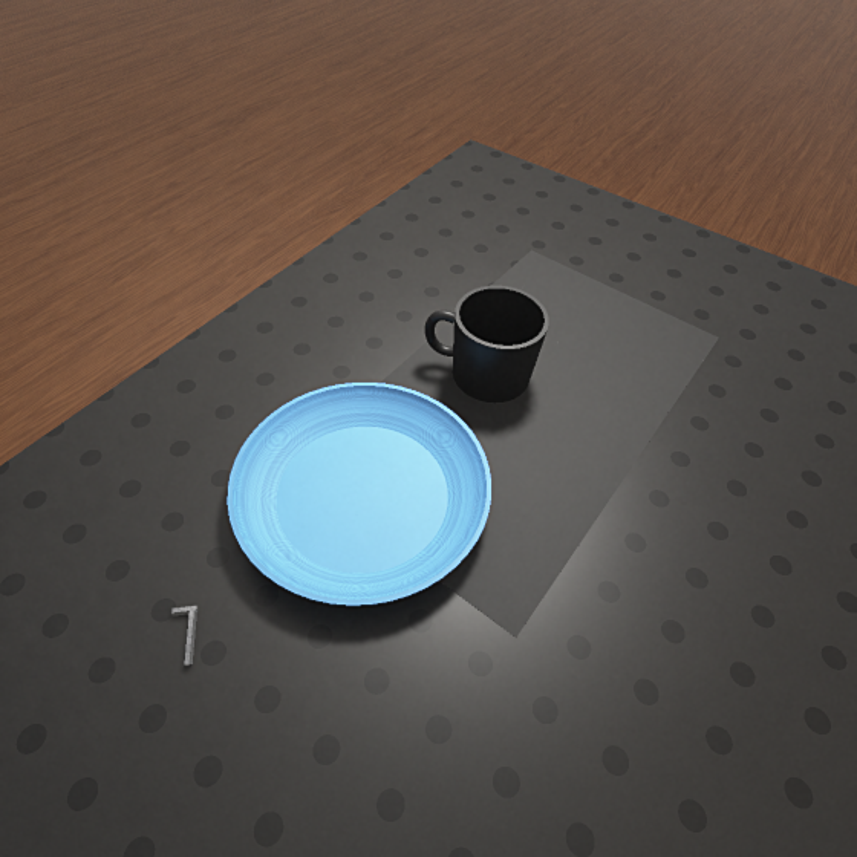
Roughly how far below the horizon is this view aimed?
52°

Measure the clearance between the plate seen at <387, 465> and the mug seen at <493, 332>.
4.2 cm

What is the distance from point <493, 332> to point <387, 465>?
18.8 cm

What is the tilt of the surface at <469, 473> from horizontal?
36°

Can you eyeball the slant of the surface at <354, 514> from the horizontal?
0°

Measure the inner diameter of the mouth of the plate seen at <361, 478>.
20.8 cm

